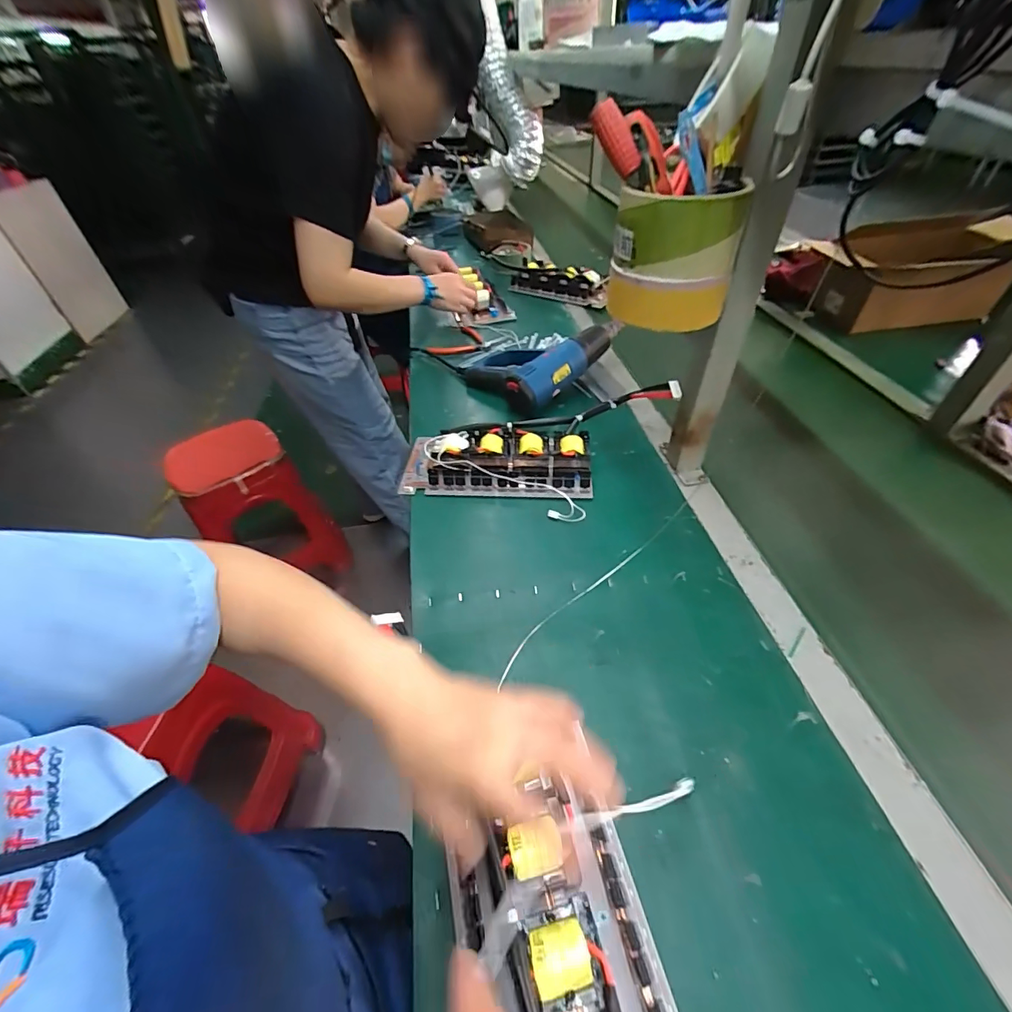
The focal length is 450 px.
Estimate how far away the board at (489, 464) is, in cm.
68.4
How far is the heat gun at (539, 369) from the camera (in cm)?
86.3
